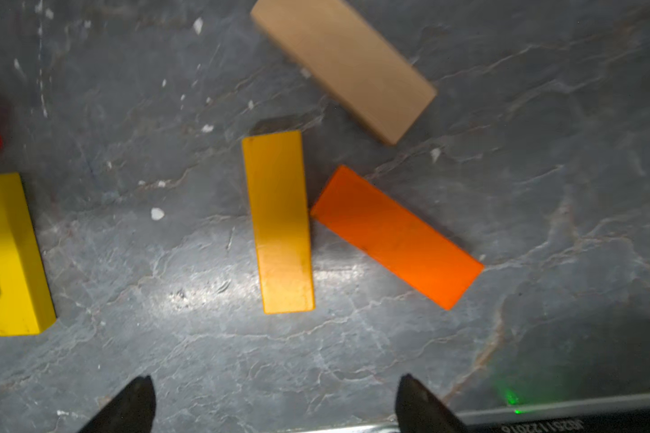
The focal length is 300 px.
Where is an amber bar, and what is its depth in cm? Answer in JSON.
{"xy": [280, 224], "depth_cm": 16.0}
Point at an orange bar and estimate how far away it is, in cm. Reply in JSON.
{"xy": [396, 235], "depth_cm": 15.7}
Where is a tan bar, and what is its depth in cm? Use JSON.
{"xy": [341, 46], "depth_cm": 14.1}
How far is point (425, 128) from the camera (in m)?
0.16
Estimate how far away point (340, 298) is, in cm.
18.2
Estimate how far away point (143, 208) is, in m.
0.18
